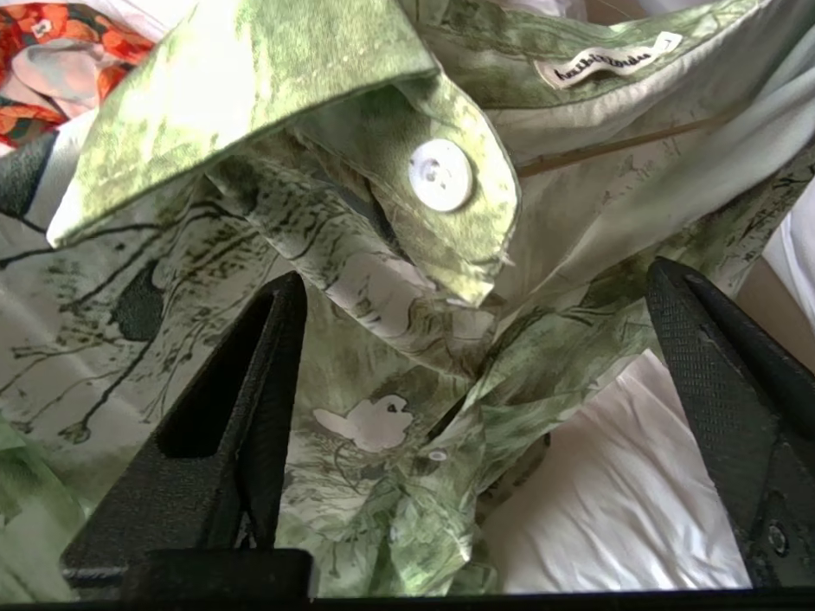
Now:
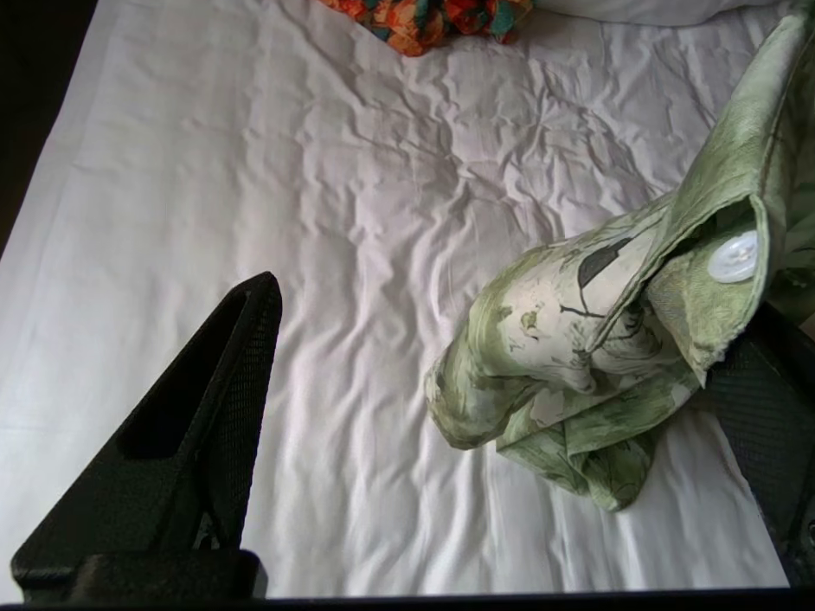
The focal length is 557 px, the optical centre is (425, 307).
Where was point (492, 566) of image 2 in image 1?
out of view
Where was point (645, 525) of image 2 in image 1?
out of view
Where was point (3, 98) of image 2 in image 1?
out of view
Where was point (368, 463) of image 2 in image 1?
out of view
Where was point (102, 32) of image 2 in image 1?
out of view
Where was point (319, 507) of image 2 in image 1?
out of view
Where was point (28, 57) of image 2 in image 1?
out of view
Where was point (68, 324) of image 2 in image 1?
out of view
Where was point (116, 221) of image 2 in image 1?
out of view
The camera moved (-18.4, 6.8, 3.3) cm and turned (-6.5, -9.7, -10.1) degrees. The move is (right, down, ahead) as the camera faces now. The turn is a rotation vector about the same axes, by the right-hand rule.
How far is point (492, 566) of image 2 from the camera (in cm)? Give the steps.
In image 1: out of view, so can't triangulate
Estimated depth ≈ 48.2 cm
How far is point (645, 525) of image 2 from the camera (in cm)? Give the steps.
In image 1: out of view, so can't triangulate
Estimated depth ≈ 51.8 cm
